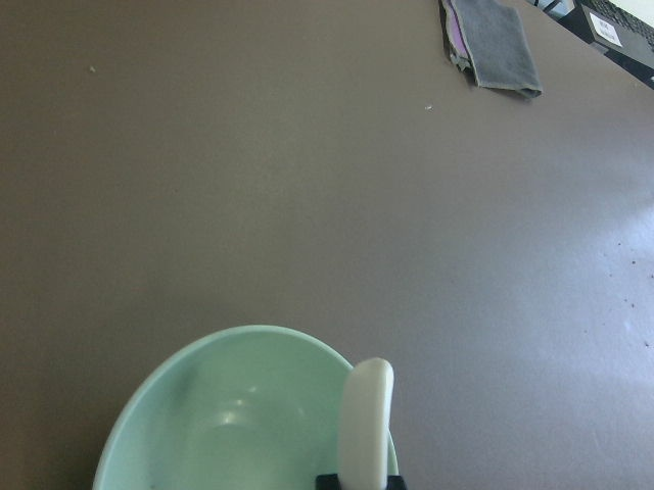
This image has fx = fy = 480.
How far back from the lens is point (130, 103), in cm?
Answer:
That's 28.7 cm.
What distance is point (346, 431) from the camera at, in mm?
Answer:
About 143 mm.
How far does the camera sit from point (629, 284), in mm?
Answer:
Somewhere near 509 mm.
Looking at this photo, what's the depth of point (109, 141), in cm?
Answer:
Looks like 27.2 cm.
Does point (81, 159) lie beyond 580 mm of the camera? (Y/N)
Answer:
N.
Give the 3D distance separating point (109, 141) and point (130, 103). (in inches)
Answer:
Roughly 1.2 in in a straight line.
